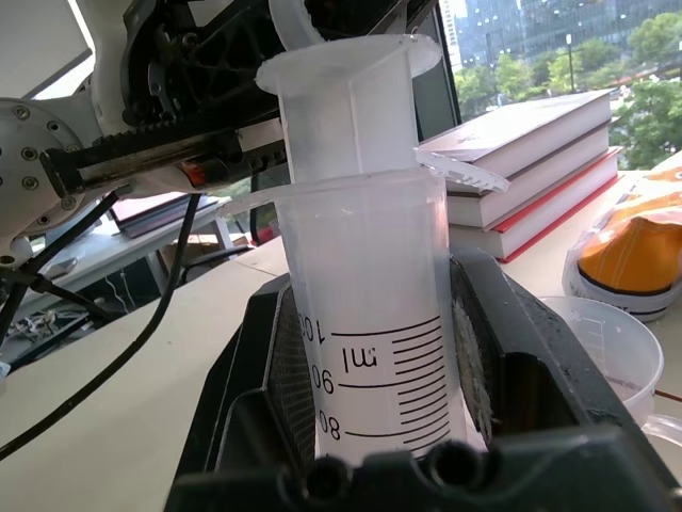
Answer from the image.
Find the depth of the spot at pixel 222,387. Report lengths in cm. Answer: 6.7 cm
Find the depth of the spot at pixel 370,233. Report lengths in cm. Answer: 7.6 cm
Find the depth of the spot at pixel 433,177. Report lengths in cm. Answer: 7.9 cm
